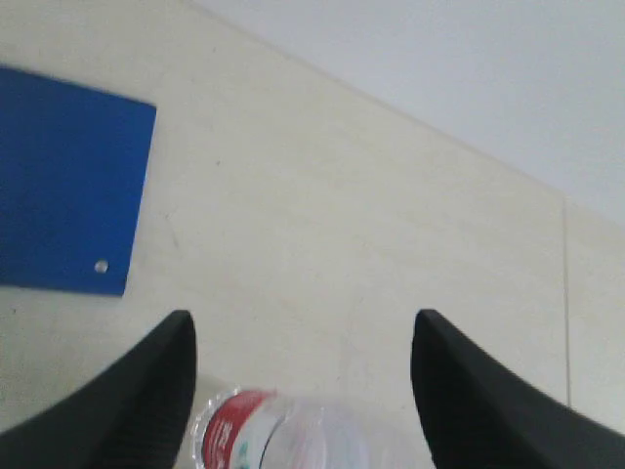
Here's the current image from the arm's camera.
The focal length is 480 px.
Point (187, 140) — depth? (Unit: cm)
41.1 centimetres

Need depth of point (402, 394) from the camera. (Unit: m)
0.409 metres

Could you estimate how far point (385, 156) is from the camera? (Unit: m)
0.493 metres

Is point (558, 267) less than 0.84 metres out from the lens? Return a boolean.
true

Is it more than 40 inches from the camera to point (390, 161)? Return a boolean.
false

